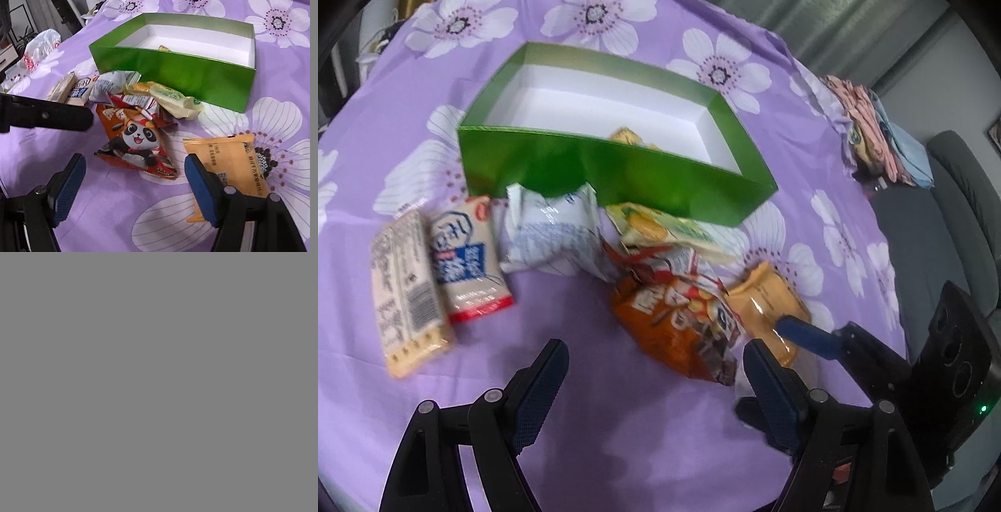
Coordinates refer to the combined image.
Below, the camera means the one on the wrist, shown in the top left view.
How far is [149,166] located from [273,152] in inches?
5.89

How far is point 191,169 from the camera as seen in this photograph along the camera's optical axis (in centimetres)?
10.6

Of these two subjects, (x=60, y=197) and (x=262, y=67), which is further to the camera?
(x=262, y=67)

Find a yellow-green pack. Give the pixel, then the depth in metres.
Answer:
[171,98], 0.185 metres

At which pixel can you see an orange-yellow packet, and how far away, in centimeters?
(231, 163), 13.7 centimeters

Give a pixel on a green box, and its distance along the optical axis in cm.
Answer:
(177, 76), 22.0 cm

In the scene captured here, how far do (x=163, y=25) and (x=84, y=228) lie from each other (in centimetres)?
42.2

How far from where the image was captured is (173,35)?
368 mm

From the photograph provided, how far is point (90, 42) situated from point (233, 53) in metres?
0.392

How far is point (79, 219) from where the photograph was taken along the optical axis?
14.1cm

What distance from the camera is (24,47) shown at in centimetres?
151.9

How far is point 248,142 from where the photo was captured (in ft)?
0.534

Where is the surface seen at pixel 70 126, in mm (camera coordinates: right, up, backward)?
(-57, -1, -103)

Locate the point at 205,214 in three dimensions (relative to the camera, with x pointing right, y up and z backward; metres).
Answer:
(0.027, -0.047, -0.077)

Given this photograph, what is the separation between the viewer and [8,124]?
0.183 ft

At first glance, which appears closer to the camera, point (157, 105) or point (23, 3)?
point (157, 105)

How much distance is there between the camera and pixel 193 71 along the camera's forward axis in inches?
7.85

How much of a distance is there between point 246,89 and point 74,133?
0.765ft

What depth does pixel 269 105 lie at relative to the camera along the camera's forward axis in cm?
20.8

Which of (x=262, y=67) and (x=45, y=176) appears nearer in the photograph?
(x=45, y=176)

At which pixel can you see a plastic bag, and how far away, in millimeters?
[40,49], 645 millimeters

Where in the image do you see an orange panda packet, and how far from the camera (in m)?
[136,145], 0.144 m
